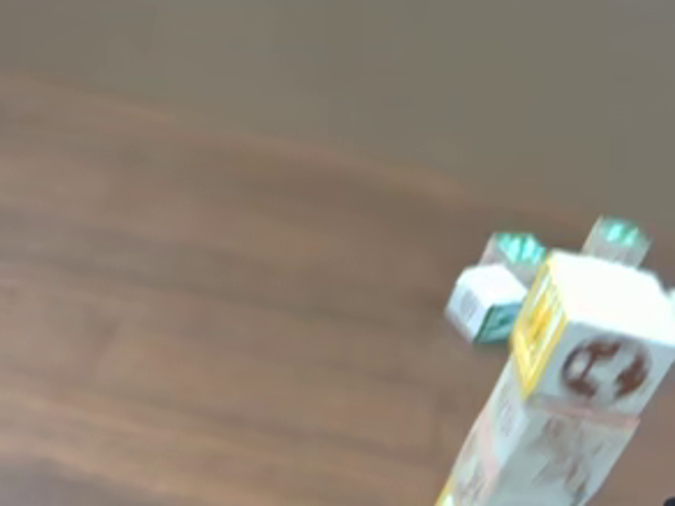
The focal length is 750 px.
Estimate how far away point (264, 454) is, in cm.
32.0
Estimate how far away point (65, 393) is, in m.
0.322
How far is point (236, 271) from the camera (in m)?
0.432
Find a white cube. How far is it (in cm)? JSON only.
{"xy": [599, 333], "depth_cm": 18.6}
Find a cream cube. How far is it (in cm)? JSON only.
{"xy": [542, 449], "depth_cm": 20.7}
